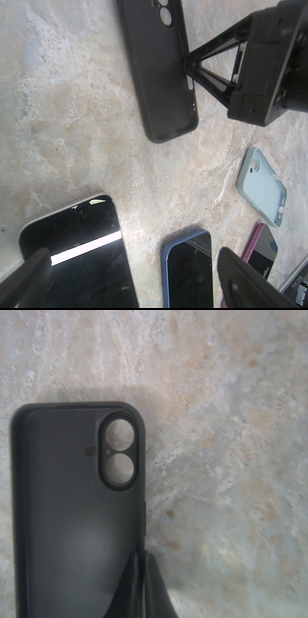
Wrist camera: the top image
### The white-edged phone at (84, 261) is on the left or the right of the end effector?
left

### Up or down, and how much, to bring the fingers in line with the white-edged phone at (84, 261) in the wrist camera picture in centimeters? Roughly is fine. Count up as positive.
-4

